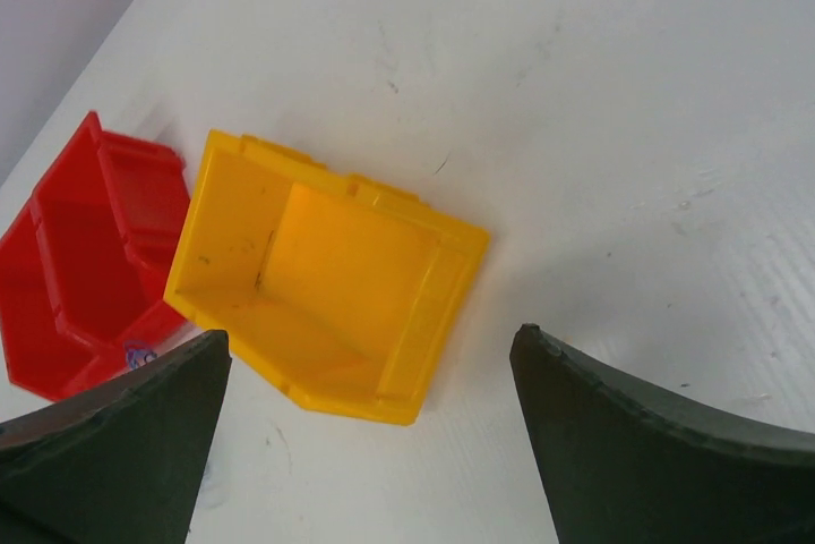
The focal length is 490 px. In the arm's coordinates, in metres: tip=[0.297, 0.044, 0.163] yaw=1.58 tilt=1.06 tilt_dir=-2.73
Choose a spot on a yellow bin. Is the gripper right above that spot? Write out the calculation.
Yellow bin: pixel (325, 266)
Where the gripper would land: (526, 320)
Error right in the picture ≈ -0.143 m
Error up in the picture ≈ 0.035 m
Picture right, in the arm's axes = (cos(yaw), sin(yaw)) = (cos(1.58), sin(1.58)) = (-0.009, 1.000)
Picture up, in the arm's axes = (-sin(yaw), cos(yaw)) = (-1.000, -0.009)
Move = error right · picture right + error up · picture up = -0.143 · (-0.009, 1.000) + 0.035 · (-1.000, -0.009) = (-0.034, -0.143) m
Goal = tip + move = (0.297, 0.044) + (-0.034, -0.143) = (0.263, -0.099) m
Distance to move = √((-0.034)² + (-0.143)²) = 0.147 m
Lined up (within 0.02 m)? 0.147 ≥ 0.02, so no
